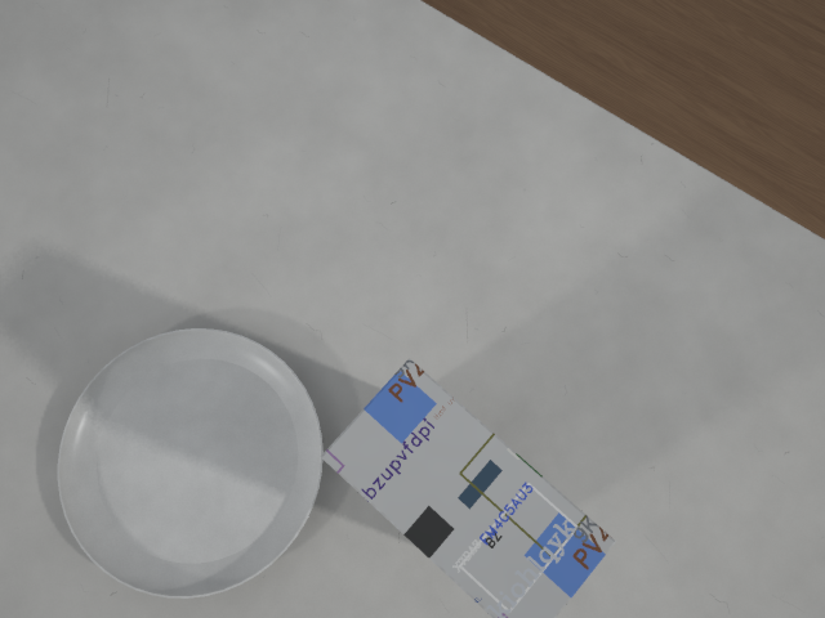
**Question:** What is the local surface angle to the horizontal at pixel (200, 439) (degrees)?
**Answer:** 0

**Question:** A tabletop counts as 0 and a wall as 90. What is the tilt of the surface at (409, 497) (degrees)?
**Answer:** 0

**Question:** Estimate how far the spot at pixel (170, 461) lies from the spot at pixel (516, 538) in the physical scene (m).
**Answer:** 0.261

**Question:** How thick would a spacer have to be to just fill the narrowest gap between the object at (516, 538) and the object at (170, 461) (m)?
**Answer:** 0.019

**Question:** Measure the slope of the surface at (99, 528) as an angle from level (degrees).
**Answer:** 26

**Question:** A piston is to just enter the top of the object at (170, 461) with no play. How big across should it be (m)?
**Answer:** 0.155

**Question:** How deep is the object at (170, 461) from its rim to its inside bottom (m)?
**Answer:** 0.014

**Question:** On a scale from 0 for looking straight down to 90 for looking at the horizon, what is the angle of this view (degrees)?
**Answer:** 12

